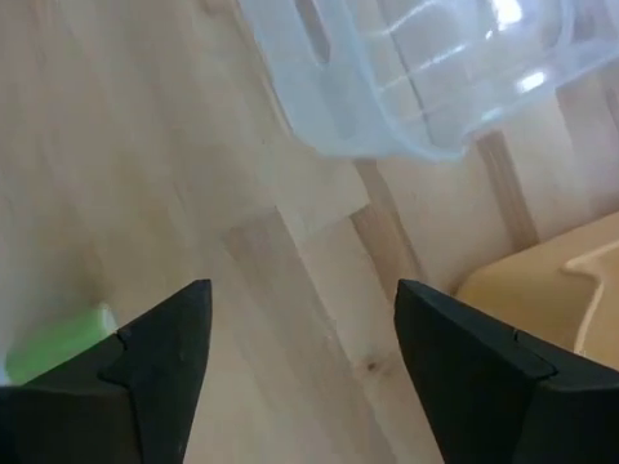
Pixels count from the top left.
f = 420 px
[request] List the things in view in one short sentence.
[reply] A clear plastic bin, a tan-orange container, a green object and two black gripper fingers are in view over a wooden surface.
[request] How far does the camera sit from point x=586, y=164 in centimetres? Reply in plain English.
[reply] Looks like 25.7cm.
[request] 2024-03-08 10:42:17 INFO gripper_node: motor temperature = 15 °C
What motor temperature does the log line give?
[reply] 15 °C
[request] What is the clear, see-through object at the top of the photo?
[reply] A clear plastic bin
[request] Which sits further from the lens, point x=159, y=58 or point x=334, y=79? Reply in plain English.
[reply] Point x=334, y=79 is more distant.
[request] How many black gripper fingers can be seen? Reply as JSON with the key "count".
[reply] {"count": 2}
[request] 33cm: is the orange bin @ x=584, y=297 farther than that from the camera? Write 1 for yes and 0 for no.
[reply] 0
